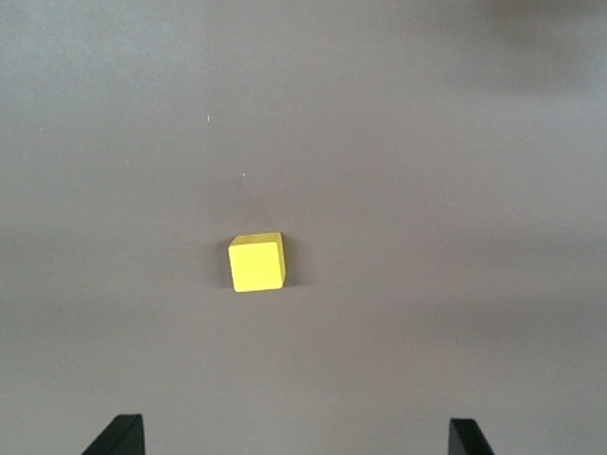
What's the left-right separation from the fingertips to the small bright yellow cube (cm)? Format: JSON Use signs: + is right. -> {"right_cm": -6.5}
How far is it, along the gripper's heading, from the fingertips to the small bright yellow cube (cm)? Format: JSON -> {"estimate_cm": 35.8}
